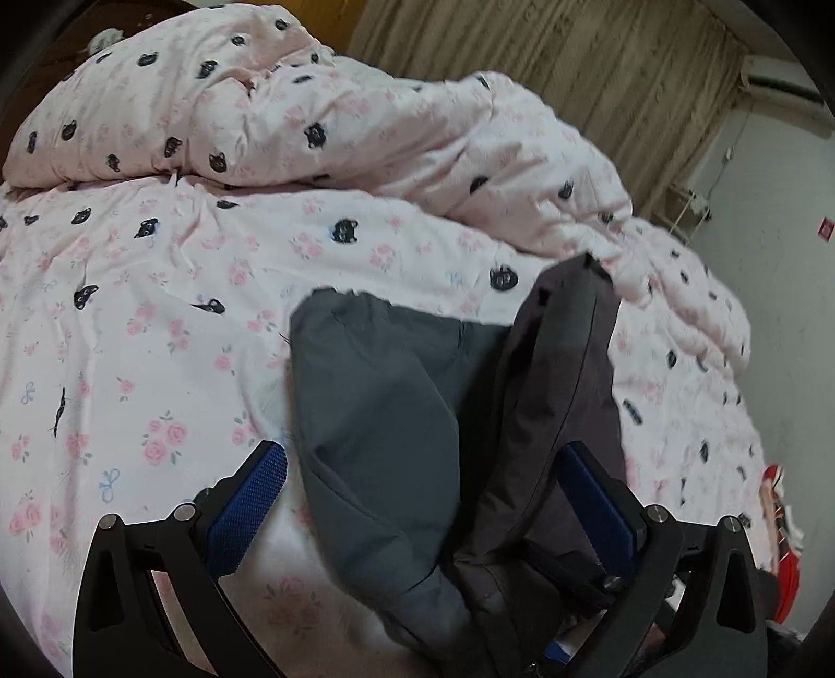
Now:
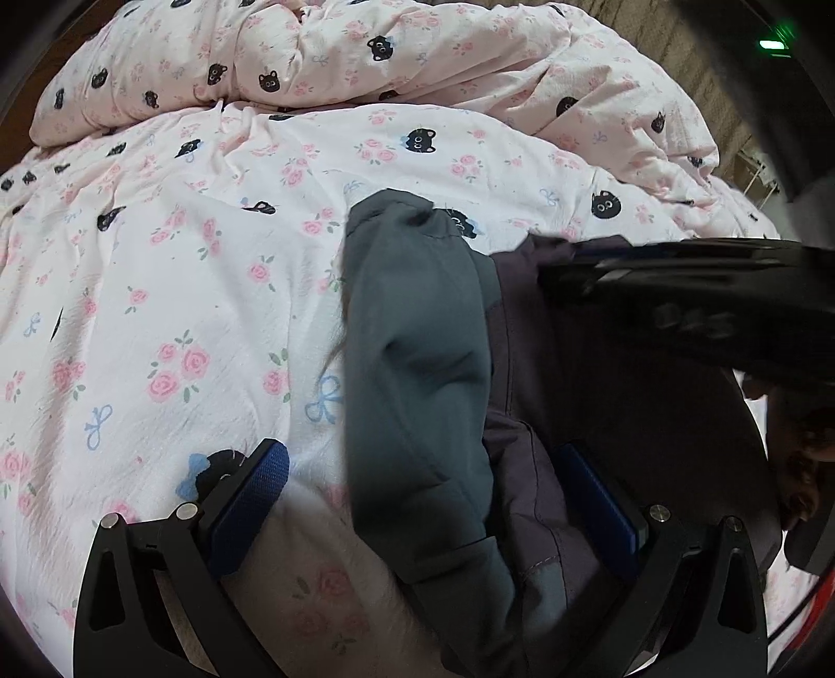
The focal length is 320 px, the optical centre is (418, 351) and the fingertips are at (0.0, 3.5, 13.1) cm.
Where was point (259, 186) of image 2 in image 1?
[210, 283]
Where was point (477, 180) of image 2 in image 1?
[391, 269]
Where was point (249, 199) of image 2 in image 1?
[203, 296]
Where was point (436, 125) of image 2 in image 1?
[359, 215]
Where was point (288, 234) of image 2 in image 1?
[236, 332]
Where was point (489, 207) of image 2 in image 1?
[400, 293]
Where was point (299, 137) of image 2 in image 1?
[243, 229]
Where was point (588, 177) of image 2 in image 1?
[490, 255]
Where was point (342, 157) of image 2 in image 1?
[278, 251]
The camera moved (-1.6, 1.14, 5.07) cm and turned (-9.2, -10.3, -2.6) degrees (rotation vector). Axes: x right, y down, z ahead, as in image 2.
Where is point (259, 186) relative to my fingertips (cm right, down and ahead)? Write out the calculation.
Same point in image 1: (210, 283)
Lens distortion: too large to triangulate
Depth by eye ≈ 16.4 cm
Right of the camera ≈ -10.0 cm
Down from the camera ≈ -10.4 cm
Offset = (right, down, depth) − fingertips = (-10.0, -10.4, 16.4) − (0.0, 3.5, 13.1) = (-10.0, -13.9, 3.3) cm
If I closed now, would that point be between the fingertips? no
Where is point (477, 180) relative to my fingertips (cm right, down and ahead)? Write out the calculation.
Same point in image 1: (391, 269)
Lens distortion: too large to triangulate
Depth by eye ≈ 21.6 cm
Right of the camera ≈ 4.5 cm
Down from the camera ≈ -13.1 cm
Offset = (right, down, depth) − fingertips = (4.5, -13.1, 21.6) − (0.0, 3.5, 13.1) = (4.5, -16.6, 8.5) cm
If I closed now, would that point be between the fingertips? no
